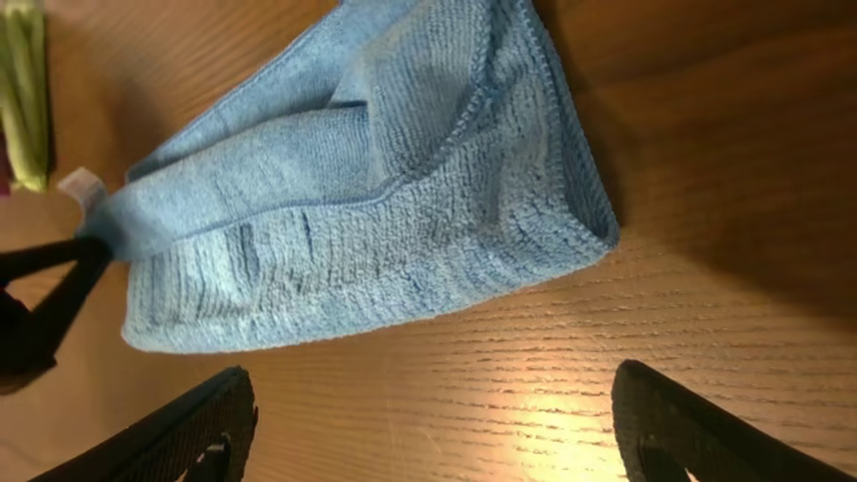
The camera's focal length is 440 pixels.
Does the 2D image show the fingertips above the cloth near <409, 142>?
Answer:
No.
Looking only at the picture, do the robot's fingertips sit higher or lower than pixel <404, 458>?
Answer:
In the picture, the robot's fingertips appear higher than pixel <404, 458>.
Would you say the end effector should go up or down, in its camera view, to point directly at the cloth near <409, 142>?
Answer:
Move the hand up.
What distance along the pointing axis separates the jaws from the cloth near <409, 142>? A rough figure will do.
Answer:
About 7 cm.
